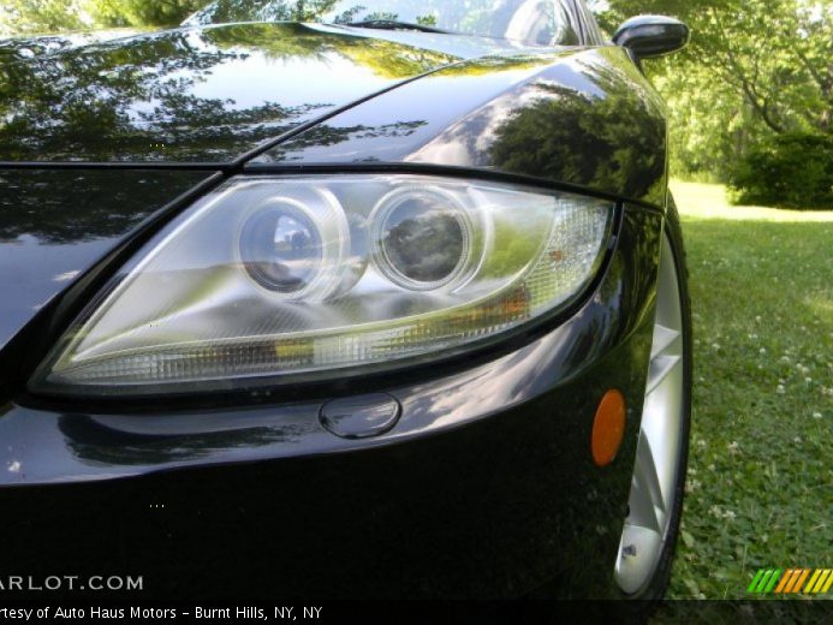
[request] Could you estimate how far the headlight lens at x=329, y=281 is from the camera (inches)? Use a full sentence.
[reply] The range from the camera to the headlight lens at x=329, y=281 is 32.5 in.
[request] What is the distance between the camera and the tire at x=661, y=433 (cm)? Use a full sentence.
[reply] In camera coordinates, the tire at x=661, y=433 has a depth of 134.5 cm.
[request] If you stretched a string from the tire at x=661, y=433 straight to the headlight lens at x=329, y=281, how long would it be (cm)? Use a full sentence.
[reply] Measured point to point, the tire at x=661, y=433 and the headlight lens at x=329, y=281 are 68.4 cm apart.
